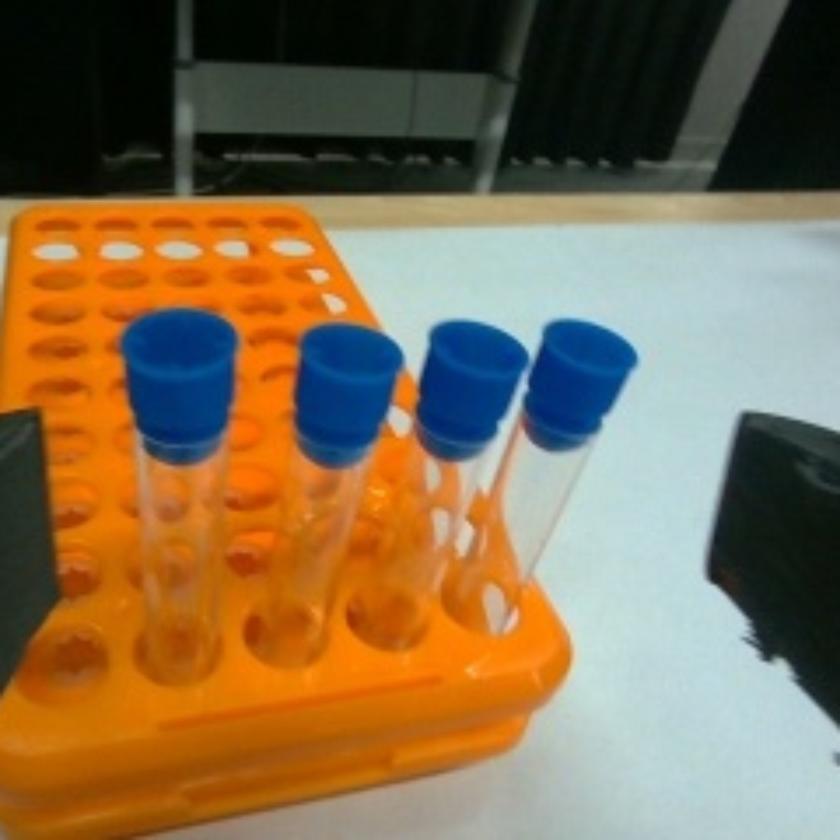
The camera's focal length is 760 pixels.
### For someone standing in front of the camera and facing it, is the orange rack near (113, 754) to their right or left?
Right.

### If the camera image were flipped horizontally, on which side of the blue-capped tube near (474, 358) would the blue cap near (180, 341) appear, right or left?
Right.

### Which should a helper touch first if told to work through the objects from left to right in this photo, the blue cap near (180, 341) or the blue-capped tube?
The blue cap.

